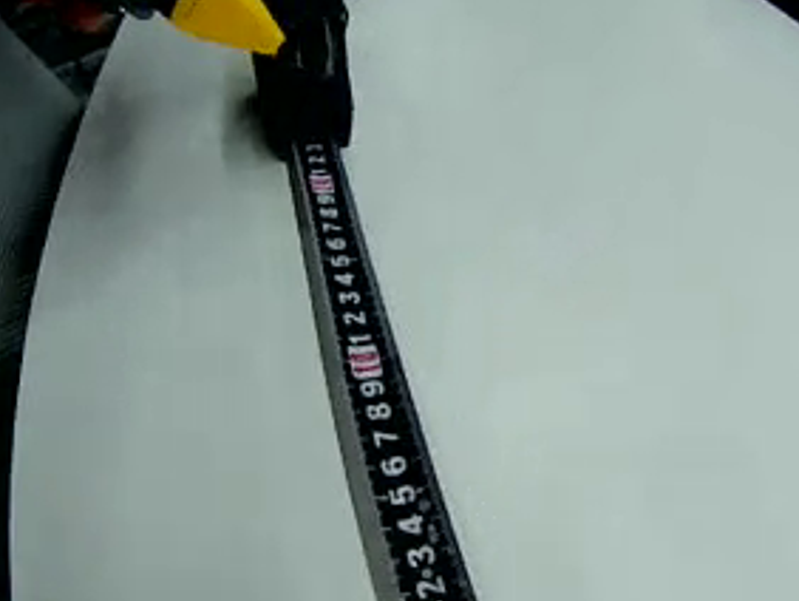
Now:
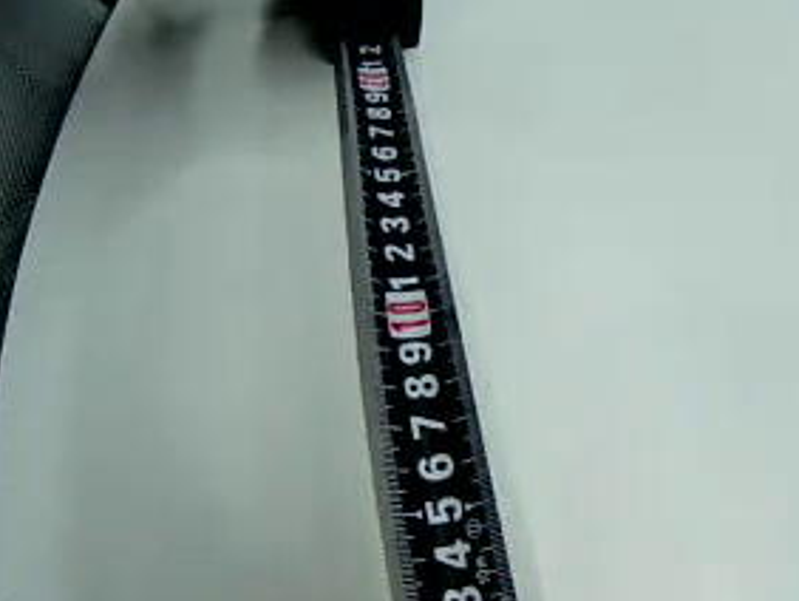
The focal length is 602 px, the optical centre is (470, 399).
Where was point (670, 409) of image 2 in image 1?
[550, 407]
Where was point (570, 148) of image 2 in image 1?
[471, 221]
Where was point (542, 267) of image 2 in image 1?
[450, 311]
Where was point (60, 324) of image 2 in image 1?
[65, 362]
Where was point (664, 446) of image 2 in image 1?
[546, 434]
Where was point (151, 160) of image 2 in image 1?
[135, 231]
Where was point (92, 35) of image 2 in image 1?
[67, 117]
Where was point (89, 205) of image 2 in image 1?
[83, 266]
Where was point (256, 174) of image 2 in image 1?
[226, 244]
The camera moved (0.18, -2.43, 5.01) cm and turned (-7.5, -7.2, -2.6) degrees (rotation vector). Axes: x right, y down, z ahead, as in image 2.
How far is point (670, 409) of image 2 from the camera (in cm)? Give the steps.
In image 1: (550, 407)
Lens distortion: small
Without the rotation = (550, 407) rotated by (7.5, 7.2, 2.6) degrees = (631, 333)
Disparity in y = 333 - 409 = -76 px
Pixels from centre = 333 - 399 = -66 px
Depth = (focal length * move down - pixels from centre * move ahead) / disparity = (602 * (-2.43) - (-66) * 5.01) / (-76) = (-1462.86 - (-330.66)) / (-76) = -1132.2 / (-76) = 14.9 cm
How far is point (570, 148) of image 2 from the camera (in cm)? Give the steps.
In image 1: (471, 221)
Lens distortion: too large to triangulate
Depth ~ 18.1 cm
